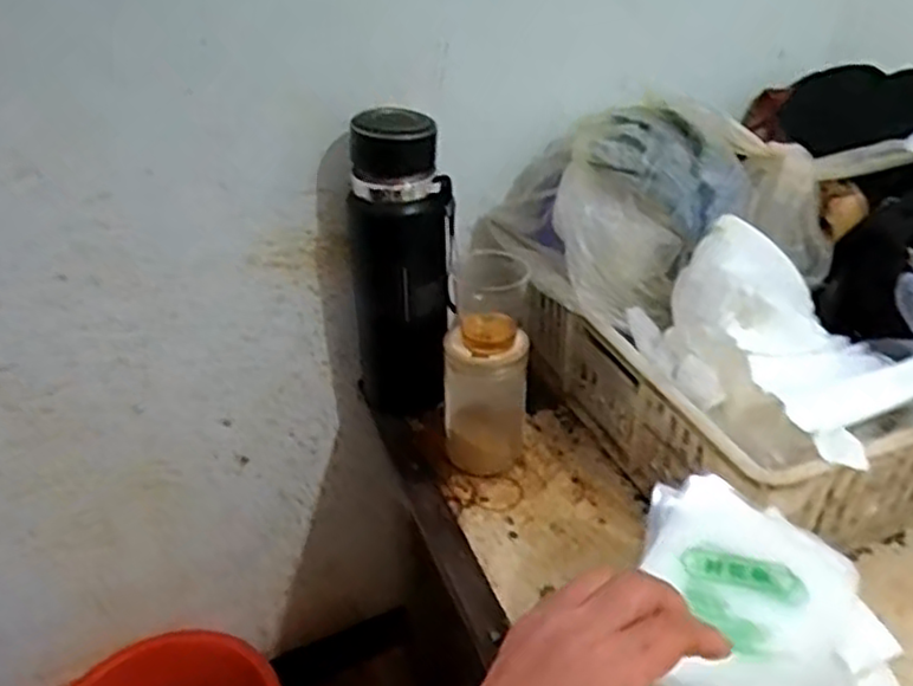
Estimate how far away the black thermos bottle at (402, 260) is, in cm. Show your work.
Edge pixels: (402, 107), (400, 415)
Real span ≈ 28.1 cm
Apparent span = √((402 - 400)² + (415 - 107)²) = 308 px
Focal length ≈ 790 px
Distance = focal length × real span / apparent span = 790 × 28.1 / 308 = 72.1 cm
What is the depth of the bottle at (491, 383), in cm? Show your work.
Edge pixels: (486, 313), (486, 475)
Real span ≈ 14.0 cm
Apparent span = 475 - 313 = 162 px
Distance = focal length × real span / apparent span = 790 × 14.0 / 162 = 68.3 cm
